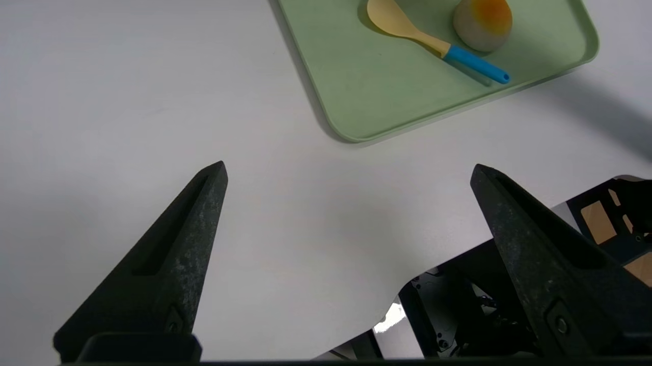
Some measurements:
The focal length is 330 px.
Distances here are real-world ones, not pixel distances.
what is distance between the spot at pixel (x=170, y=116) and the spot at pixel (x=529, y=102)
15.5 in.
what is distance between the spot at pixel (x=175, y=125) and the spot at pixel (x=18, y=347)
8.3 in.
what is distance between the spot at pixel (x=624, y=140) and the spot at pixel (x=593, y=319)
18.4 in.
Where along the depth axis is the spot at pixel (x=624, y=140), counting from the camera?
15.9 in.
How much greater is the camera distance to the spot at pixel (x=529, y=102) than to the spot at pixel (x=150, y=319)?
12.7 in.
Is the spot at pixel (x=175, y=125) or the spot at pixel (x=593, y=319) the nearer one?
The spot at pixel (x=593, y=319).
